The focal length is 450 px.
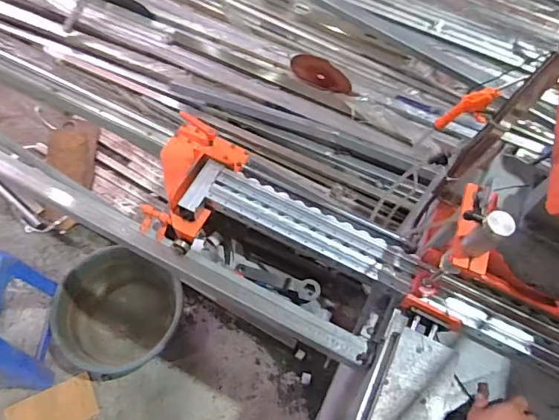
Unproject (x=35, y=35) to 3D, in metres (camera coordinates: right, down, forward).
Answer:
(-1.102, -0.786, 1.963)

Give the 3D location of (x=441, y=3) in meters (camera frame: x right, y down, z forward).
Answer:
(0.711, -0.905, 1.988)

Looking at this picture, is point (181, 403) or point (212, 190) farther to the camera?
point (181, 403)

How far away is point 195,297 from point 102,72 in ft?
3.635

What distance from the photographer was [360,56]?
197.3 cm

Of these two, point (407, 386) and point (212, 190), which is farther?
point (212, 190)

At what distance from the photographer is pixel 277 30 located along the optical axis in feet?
6.666

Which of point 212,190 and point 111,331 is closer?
point 212,190

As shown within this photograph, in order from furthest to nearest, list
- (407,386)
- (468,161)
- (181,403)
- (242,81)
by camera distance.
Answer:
(242,81) → (181,403) → (468,161) → (407,386)

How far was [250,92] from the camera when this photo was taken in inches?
71.26

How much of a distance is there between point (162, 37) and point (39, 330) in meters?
1.289

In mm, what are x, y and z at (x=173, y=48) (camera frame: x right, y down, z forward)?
(-460, -697, 1911)

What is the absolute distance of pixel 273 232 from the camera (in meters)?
0.887

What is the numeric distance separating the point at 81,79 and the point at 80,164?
1.505 feet

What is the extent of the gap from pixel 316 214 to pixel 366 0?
4.856 feet

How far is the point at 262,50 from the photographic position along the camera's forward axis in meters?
1.943

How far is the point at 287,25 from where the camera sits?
2038 millimetres

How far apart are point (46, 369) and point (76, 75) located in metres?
1.252

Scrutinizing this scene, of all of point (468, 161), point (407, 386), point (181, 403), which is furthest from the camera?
point (181, 403)

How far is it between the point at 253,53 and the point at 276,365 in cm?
126.1

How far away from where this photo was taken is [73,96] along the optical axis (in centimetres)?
113.2

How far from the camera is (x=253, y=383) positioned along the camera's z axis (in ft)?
4.771

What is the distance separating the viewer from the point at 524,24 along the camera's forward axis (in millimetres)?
2146
